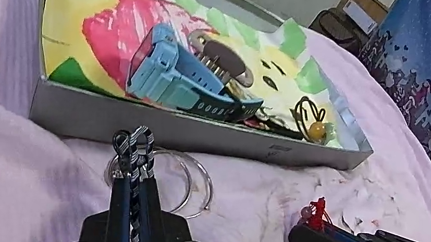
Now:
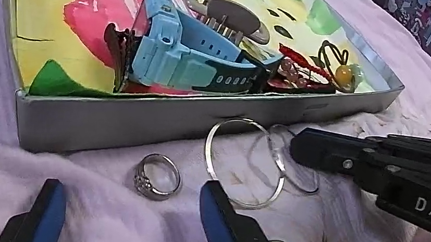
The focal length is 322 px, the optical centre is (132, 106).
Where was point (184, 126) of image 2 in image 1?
[163, 136]
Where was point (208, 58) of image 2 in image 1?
[194, 86]
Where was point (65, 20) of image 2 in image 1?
[82, 30]
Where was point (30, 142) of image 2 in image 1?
[38, 119]
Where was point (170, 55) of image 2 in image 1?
[164, 77]
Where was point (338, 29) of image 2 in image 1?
[323, 91]
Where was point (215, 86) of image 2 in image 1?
[196, 110]
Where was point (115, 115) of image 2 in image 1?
[109, 112]
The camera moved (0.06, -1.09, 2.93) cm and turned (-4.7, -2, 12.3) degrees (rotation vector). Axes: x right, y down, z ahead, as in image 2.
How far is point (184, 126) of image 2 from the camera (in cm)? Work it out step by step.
Same point in image 1: (163, 136)
Lens distortion: small
With the camera's turn undone = (163, 136) rotated by (4.7, 2, -12.3) degrees = (177, 101)
Parallax in y = 101 - 126 = -25 px
Pixels from centre = 101 - 106 = -5 px
Depth = (focal length * move down - pixels from centre * move ahead) / parallax = (322 * (-1.09) - (-5) * 2.93) / (-25) = (-350.98 - (-14.65)) / (-25) = -336.33 / (-25) = 13.5 cm
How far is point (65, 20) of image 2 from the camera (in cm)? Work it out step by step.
Same point in image 1: (82, 30)
Lens distortion: small
With the camera's turn undone = (82, 30) rotated by (4.7, 2, -12.3) degrees = (74, 14)
Parallax in x = 74 - 65 = 9 px, too small to triangulate
Depth by eye: about 19.6 cm
